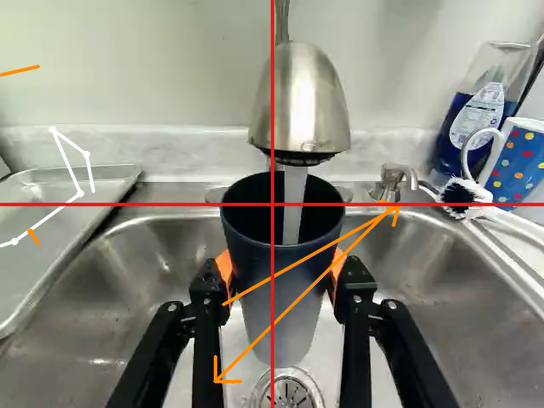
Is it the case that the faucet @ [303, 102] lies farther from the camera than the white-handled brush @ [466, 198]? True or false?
False.

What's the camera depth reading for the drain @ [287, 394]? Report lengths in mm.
312 mm.

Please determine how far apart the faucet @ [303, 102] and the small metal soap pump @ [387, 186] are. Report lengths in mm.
327 mm.

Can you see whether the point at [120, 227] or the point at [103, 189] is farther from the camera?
The point at [103, 189].

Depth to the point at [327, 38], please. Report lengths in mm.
320 mm.

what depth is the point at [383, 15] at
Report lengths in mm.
307 mm.

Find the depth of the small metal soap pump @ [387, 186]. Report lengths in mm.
363 mm.

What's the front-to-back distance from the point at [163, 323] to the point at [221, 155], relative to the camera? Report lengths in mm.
285 mm.

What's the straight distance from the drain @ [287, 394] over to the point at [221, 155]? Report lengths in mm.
421 mm.

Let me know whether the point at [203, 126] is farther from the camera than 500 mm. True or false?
False.

